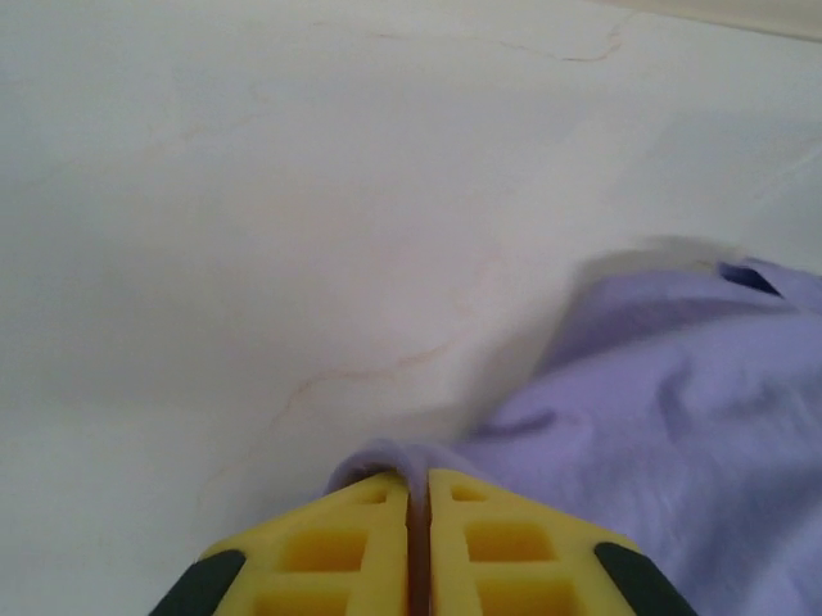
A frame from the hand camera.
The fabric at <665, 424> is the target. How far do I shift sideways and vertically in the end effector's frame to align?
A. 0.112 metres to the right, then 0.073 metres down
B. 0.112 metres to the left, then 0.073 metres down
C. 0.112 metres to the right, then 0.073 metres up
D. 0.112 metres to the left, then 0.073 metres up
A
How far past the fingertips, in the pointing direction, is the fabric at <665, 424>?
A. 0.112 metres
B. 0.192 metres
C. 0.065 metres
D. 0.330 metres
A
